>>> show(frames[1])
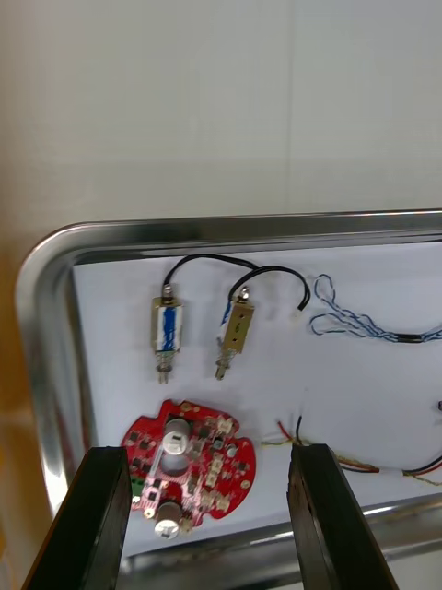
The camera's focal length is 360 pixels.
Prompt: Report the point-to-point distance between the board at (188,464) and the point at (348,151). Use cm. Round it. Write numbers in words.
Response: Twenty-two centimetres

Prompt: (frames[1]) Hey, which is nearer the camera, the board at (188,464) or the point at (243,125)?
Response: The point at (243,125)

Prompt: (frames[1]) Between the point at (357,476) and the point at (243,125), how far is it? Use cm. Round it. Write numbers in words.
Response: Twenty-seven centimetres

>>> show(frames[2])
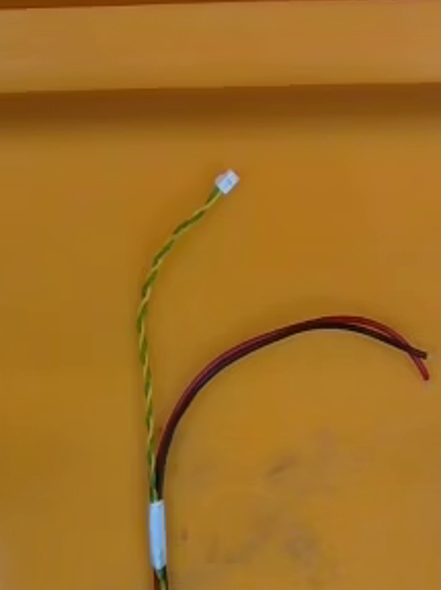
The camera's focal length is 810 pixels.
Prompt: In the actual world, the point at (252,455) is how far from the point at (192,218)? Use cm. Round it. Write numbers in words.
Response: Seven centimetres

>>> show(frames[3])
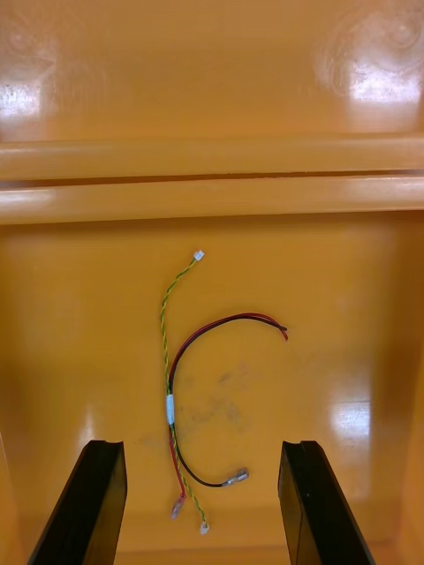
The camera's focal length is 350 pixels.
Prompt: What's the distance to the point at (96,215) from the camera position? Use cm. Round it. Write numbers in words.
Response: Fifteen centimetres

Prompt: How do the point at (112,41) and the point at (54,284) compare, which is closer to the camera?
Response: The point at (112,41)

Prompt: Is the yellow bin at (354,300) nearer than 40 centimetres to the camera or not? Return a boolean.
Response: True

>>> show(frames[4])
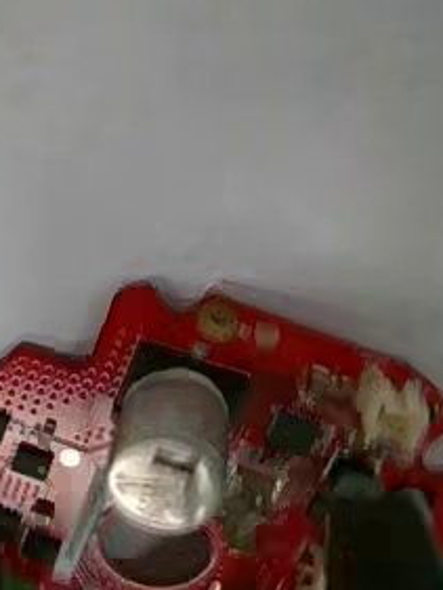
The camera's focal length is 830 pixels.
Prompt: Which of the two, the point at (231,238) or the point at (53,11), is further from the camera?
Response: The point at (231,238)

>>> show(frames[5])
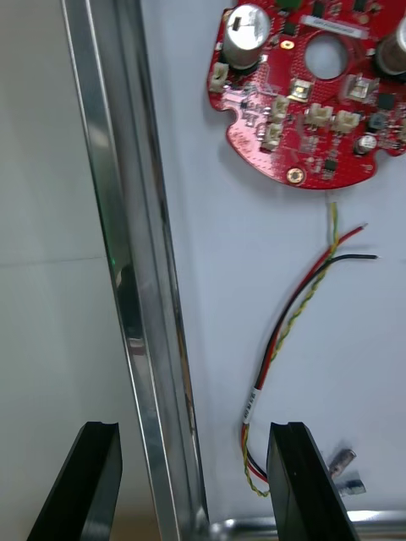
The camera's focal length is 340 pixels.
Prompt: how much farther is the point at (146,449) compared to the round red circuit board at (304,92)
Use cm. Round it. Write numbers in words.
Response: Three centimetres

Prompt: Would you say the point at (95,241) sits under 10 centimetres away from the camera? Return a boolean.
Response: False

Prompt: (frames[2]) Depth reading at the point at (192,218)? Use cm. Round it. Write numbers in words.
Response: Twenty-two centimetres

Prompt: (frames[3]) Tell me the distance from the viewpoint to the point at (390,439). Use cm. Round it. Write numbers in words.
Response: Twenty-five centimetres

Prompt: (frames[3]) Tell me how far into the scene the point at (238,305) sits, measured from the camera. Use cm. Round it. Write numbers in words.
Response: Twenty-two centimetres

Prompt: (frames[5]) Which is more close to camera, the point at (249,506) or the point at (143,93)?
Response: The point at (143,93)

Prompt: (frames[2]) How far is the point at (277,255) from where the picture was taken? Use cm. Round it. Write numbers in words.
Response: Twenty-two centimetres

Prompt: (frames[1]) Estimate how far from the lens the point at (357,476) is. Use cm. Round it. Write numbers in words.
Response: Twenty-eight centimetres

